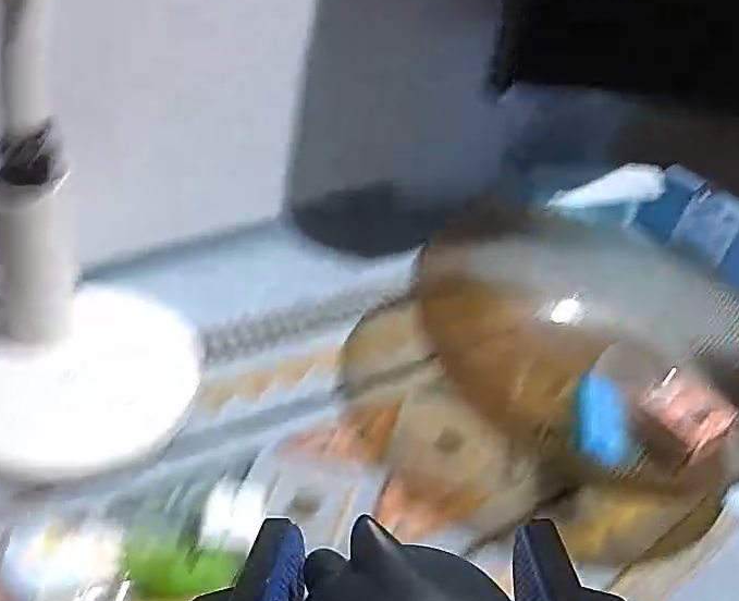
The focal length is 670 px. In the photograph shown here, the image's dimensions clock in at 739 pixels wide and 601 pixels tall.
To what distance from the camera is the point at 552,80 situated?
459mm

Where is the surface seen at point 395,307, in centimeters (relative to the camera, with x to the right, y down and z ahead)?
(1.9, 0.5, 48.6)

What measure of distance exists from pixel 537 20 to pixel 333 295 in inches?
9.53

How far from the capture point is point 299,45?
0.45m

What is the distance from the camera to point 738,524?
13.80 inches

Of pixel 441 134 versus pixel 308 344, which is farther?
pixel 441 134

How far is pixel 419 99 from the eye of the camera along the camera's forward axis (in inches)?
21.22

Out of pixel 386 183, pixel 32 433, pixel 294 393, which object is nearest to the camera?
pixel 32 433

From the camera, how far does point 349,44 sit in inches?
18.49

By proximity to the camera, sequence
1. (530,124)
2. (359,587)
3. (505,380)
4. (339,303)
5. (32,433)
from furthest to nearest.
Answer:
(530,124) → (339,303) → (505,380) → (32,433) → (359,587)

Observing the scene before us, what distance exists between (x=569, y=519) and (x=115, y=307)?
11.81 inches

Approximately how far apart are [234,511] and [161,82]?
0.27 m

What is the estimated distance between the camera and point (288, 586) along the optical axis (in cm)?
10.3

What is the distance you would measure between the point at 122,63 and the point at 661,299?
1.398ft

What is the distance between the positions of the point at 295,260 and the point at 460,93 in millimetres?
207

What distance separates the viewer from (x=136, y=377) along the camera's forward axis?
35.6 cm

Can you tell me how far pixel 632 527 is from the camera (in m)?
0.34

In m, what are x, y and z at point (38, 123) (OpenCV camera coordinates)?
(-0.169, -0.093, 0.305)

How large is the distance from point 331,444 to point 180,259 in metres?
0.20

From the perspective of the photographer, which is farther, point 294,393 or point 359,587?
point 294,393

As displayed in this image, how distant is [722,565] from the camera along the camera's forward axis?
1.058 feet

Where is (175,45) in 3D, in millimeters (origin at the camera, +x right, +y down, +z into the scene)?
(-124, -164, 394)
